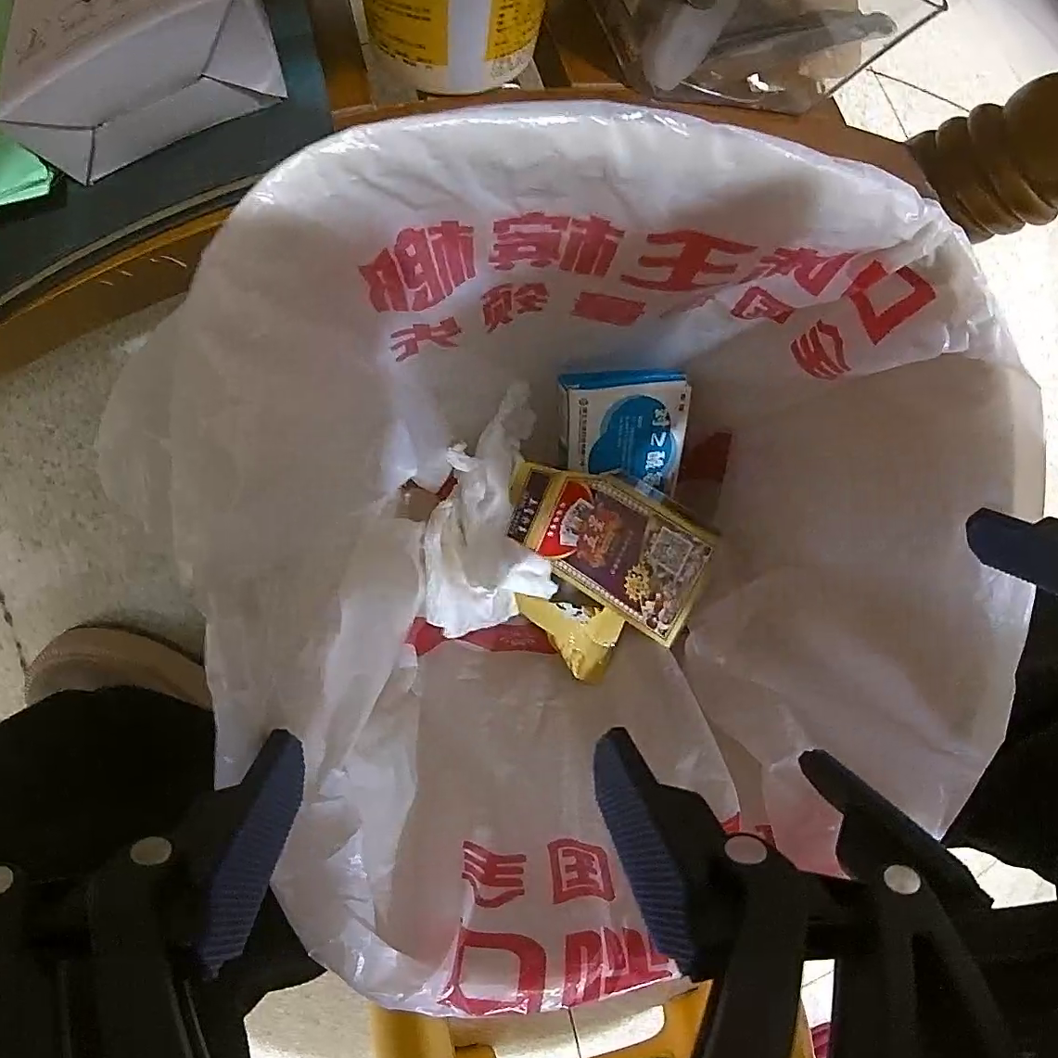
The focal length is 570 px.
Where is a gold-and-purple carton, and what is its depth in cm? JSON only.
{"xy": [625, 548], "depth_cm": 25.1}
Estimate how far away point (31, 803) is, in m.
0.154
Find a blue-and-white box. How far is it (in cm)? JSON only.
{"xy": [625, 423], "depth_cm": 24.8}
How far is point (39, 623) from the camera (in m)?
0.332
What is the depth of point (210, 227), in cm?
12.7
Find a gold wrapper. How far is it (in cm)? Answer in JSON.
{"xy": [579, 640], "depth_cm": 26.6}
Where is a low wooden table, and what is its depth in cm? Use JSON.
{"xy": [19, 338], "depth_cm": 14.5}
